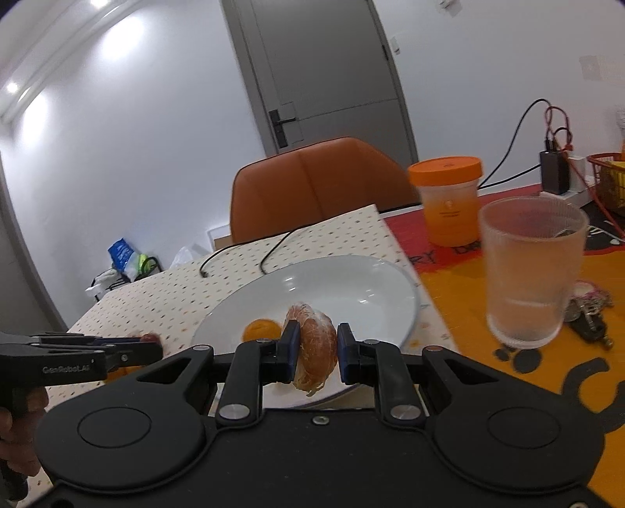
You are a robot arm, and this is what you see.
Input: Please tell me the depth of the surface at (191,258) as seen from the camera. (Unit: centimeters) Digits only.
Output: 169
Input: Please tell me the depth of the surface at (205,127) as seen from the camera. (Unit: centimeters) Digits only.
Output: 157
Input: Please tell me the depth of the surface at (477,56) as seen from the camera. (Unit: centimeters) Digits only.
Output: 68
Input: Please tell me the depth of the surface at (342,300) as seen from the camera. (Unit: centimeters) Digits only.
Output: 30
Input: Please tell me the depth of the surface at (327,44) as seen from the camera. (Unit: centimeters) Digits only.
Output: 139
